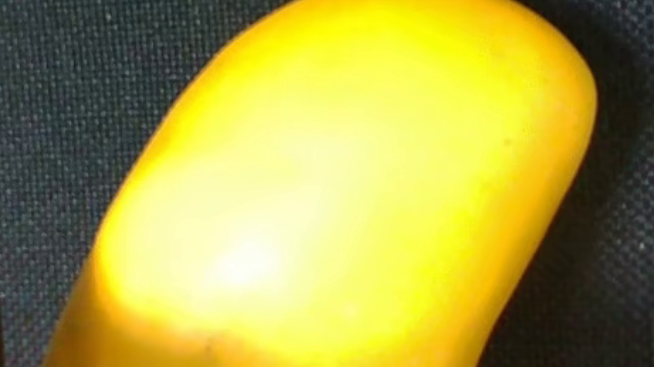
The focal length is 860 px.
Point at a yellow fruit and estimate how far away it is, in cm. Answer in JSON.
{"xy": [336, 207], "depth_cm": 10.8}
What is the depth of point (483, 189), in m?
0.112
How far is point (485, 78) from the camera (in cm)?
11.3
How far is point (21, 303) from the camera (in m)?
0.171
